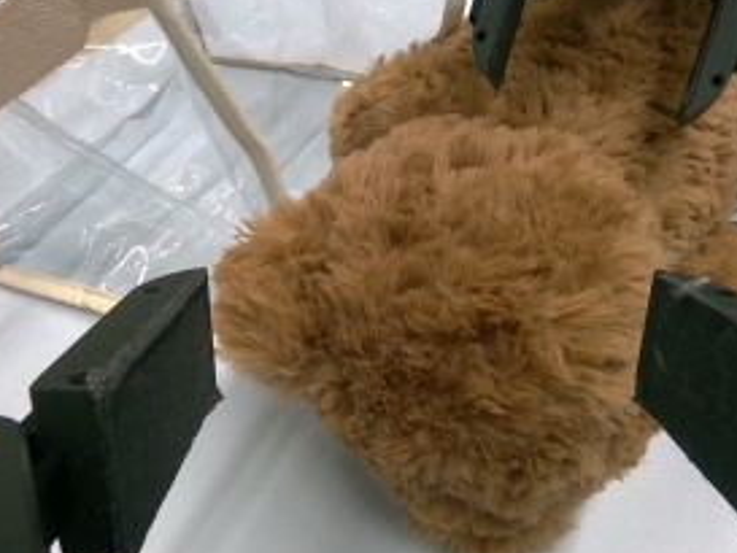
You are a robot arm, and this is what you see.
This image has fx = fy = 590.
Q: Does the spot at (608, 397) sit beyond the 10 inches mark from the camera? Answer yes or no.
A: no
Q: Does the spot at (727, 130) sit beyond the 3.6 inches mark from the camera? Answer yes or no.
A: yes
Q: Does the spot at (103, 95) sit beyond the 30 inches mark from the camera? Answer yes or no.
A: no
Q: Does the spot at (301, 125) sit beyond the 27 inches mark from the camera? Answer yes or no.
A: no
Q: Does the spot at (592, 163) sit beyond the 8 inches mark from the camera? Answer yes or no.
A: no
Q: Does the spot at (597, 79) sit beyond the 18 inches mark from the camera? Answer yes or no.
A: no
